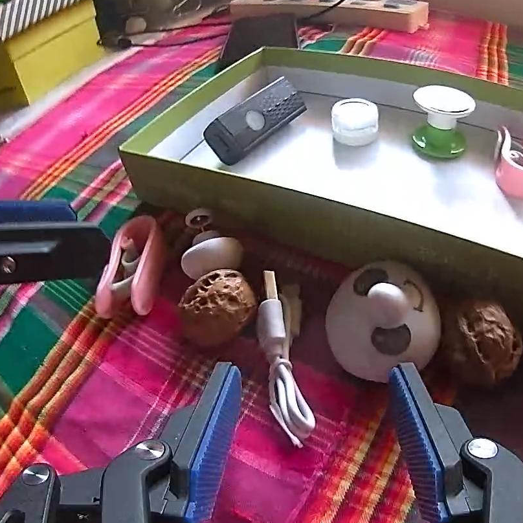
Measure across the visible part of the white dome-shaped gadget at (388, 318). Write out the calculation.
True size: about 4.0 cm
Endpoints: (328, 340), (436, 301)
Size in pixels = sqrt((436 - 328)^2 + (340 - 301)^2) = 115 px
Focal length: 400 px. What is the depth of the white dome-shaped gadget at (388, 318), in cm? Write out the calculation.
Distance from the camera = focal length * true size / size in pixels = 400 * 4.0 / 115 = 13.9 cm
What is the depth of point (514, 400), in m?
0.124
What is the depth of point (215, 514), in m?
0.107
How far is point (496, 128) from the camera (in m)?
0.225
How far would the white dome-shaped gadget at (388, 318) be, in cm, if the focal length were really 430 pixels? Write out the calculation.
Distance from the camera = focal length * true size / size in pixels = 430 * 4.0 / 115 = 15.0 cm
